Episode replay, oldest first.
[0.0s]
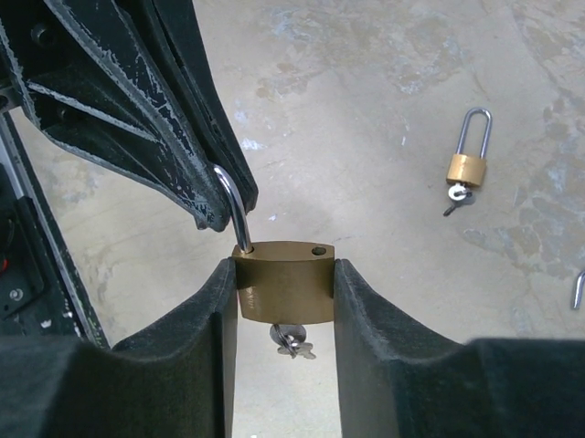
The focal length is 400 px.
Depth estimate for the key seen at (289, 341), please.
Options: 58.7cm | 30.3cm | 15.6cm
15.6cm
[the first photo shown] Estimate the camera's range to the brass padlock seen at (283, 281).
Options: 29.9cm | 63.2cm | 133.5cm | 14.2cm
14.2cm
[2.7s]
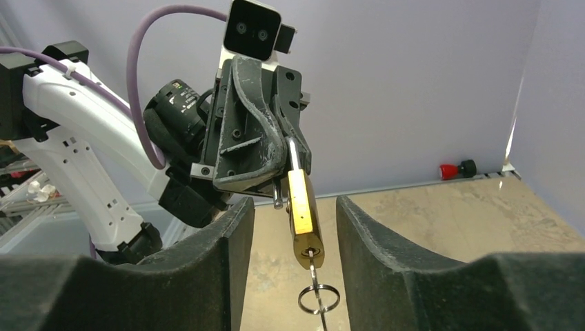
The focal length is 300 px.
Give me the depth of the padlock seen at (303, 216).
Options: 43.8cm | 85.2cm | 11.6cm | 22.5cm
11.6cm
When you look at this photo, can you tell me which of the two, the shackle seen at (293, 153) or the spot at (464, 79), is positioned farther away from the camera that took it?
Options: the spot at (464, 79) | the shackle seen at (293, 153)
the spot at (464, 79)
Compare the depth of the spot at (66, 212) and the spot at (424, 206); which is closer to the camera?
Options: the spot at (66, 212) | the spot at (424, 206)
the spot at (424, 206)
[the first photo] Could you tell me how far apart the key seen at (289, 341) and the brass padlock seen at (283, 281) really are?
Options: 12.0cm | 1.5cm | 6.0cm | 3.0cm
3.0cm
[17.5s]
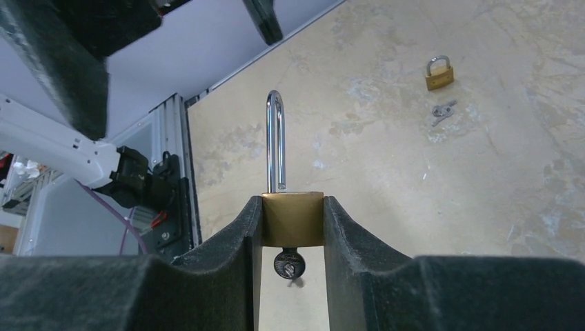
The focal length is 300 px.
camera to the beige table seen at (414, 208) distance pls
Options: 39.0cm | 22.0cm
39.0cm
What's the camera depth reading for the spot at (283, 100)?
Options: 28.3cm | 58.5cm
58.5cm
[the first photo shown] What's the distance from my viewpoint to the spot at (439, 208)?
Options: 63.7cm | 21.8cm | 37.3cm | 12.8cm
37.3cm
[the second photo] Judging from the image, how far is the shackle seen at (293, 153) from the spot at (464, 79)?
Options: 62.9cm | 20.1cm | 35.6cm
62.9cm
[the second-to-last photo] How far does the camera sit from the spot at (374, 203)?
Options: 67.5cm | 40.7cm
67.5cm
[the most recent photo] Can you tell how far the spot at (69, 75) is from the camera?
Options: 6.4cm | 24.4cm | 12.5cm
12.5cm
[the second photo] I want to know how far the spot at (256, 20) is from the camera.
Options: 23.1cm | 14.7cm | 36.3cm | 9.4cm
23.1cm
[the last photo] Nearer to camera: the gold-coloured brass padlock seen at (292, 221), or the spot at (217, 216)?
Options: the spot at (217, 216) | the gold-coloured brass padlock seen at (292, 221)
the gold-coloured brass padlock seen at (292, 221)
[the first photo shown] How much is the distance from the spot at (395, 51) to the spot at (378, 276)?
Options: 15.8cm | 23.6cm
23.6cm
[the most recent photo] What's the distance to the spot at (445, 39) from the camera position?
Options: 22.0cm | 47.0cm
47.0cm
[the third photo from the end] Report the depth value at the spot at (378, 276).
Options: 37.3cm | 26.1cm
37.3cm
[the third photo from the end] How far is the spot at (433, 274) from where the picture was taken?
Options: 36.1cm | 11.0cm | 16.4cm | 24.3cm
36.1cm
